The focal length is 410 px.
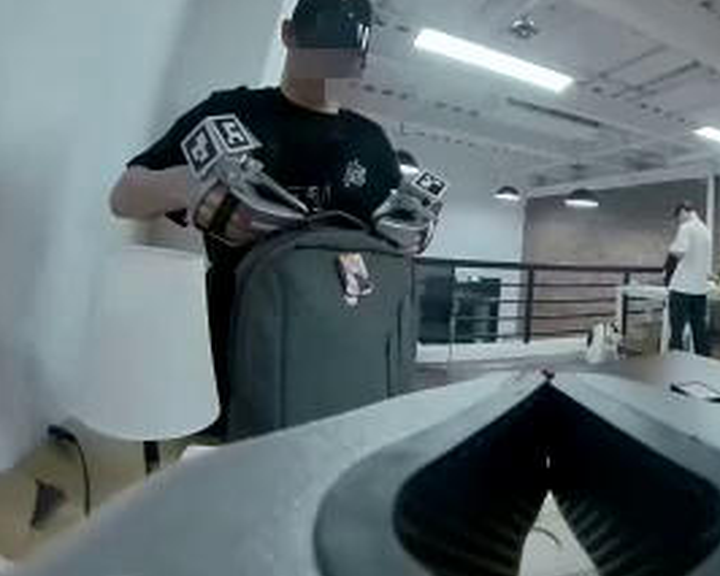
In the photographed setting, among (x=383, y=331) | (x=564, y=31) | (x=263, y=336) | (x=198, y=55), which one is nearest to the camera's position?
(x=263, y=336)

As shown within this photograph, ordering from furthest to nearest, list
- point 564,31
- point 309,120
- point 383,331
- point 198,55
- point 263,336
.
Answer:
point 564,31 → point 198,55 → point 309,120 → point 383,331 → point 263,336

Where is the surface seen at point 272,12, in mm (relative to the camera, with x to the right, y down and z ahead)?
(-357, -870, 1235)

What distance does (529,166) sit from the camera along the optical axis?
4672 millimetres

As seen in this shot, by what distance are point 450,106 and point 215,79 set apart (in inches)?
153.67

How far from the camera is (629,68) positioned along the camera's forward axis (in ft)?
9.307

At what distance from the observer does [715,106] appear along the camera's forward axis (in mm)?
2936

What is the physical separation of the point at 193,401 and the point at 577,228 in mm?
5111

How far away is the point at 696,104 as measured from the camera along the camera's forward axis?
3.063 meters

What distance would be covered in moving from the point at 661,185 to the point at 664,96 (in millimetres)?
1150

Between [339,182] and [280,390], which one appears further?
[339,182]

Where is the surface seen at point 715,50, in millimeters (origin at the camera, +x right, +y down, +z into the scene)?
(2305, -1567, 1711)

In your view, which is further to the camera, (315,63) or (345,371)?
(315,63)

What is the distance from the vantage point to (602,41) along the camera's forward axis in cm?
254.4

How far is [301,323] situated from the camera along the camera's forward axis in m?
0.618

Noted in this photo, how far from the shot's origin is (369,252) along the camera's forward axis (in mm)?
681

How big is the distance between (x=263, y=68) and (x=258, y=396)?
1.067 m

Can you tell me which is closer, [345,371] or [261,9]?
[345,371]

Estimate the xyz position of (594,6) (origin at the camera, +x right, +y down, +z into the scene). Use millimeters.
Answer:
(1244, -1624, 1717)

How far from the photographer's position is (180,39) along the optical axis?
3.618 ft

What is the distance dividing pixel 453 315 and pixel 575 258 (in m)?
2.256

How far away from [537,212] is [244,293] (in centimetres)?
517.4

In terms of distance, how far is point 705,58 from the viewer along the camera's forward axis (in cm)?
180.7
